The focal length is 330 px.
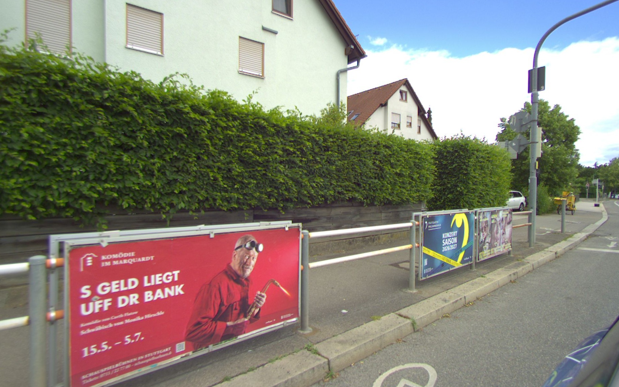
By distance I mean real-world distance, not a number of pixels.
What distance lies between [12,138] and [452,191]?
35.8 ft

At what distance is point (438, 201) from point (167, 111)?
948cm

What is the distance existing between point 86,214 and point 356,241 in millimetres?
5415

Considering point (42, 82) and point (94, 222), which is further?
point (94, 222)

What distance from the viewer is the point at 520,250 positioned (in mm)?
7887

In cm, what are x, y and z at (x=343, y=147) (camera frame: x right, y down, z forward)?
(70, -93, 694)

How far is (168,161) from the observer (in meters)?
4.62

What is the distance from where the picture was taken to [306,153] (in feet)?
20.6

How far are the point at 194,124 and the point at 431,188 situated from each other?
7153mm

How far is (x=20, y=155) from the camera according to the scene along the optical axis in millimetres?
3511

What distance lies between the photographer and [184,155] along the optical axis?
4.62 metres

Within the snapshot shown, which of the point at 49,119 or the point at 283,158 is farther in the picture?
the point at 283,158

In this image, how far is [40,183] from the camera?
3661 millimetres

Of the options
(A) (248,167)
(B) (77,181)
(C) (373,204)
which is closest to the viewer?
(B) (77,181)

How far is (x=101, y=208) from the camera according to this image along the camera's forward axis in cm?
434

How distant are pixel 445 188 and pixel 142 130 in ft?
31.8

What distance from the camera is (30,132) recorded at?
138 inches

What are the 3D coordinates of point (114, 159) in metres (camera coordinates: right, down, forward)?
(-2.41, -0.41, 4.12)

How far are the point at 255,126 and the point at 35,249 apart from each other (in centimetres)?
330

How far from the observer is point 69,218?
411cm

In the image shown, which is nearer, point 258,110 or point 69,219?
point 69,219

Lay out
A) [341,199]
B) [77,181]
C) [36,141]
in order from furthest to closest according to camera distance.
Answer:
[341,199] > [77,181] > [36,141]

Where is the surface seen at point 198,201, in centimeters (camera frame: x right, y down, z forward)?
(-166, 11, 501)
